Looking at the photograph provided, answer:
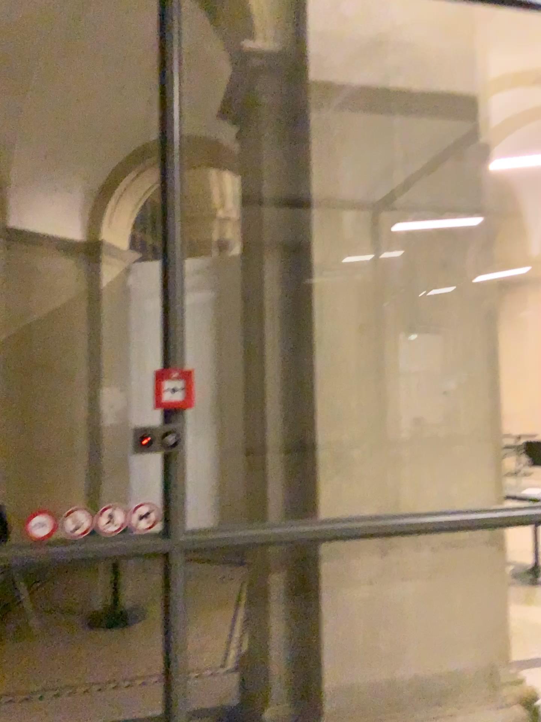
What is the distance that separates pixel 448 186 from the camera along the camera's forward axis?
282 cm

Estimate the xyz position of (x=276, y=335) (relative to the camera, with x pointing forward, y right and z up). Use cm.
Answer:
(275, 3, 8)

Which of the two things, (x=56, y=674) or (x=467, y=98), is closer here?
(x=467, y=98)

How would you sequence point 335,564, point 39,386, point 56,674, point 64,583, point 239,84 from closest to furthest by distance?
point 39,386 < point 335,564 < point 239,84 < point 56,674 < point 64,583

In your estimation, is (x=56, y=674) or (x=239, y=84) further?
(x=56, y=674)

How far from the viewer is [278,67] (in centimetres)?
277

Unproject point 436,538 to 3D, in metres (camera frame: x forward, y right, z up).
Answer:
(2.68, 0.75, -0.83)

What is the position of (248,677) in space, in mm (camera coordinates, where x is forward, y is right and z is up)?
(2908, -104, -1571)

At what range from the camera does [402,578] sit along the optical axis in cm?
264

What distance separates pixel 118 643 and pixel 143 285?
9.19 ft

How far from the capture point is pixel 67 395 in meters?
2.00

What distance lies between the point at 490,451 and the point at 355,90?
179 centimetres

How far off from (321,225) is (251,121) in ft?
2.22

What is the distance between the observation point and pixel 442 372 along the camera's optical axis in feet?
9.05

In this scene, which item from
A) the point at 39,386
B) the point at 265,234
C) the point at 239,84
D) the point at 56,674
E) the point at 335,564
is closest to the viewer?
the point at 39,386

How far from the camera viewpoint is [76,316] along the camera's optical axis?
2031mm

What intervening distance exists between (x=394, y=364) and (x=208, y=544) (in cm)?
117

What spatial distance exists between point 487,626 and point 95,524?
6.43 feet

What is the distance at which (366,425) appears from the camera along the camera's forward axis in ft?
8.71

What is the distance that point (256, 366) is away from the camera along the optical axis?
109 inches

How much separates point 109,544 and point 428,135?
2.25 m

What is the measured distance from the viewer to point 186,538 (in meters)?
2.02

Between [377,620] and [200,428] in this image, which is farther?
[377,620]
